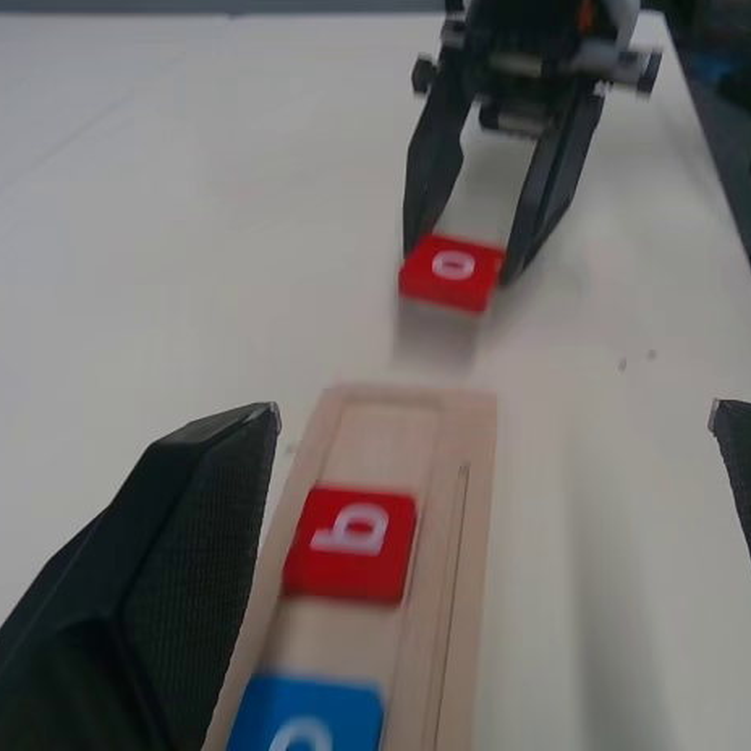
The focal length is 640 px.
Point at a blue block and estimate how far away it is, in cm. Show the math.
Location: (288, 714)
Opposite edges: (238, 712), (382, 712)
Span in the image = 382 − 238 = 144 px
True span ≈ 3.1 cm
Distance from the camera = focal length × true span ÷ span in the image = 640 × 3.1 ÷ 144 = 13.8 cm
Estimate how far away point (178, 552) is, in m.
0.07
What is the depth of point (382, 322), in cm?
24.9
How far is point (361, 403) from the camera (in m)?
0.21
